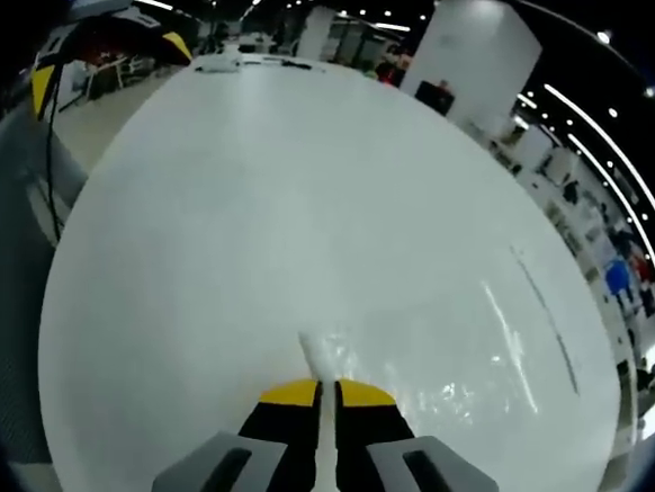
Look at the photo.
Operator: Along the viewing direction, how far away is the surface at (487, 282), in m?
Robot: Looks like 0.231 m.
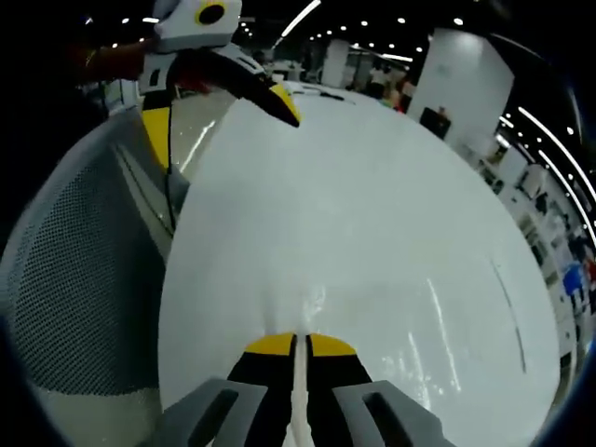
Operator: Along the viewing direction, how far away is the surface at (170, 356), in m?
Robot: Looks like 0.128 m.
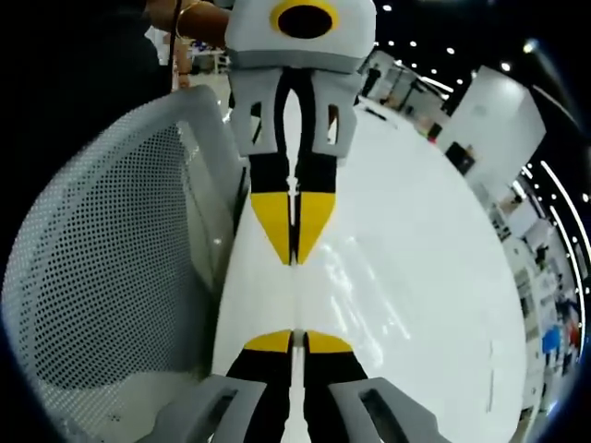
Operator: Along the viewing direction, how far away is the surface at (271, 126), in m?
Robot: Looks like 0.100 m.
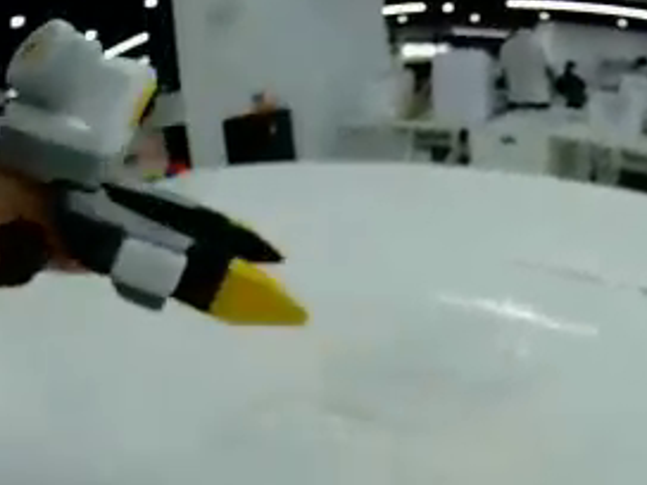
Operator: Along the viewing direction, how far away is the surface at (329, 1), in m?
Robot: Looks like 2.761 m.
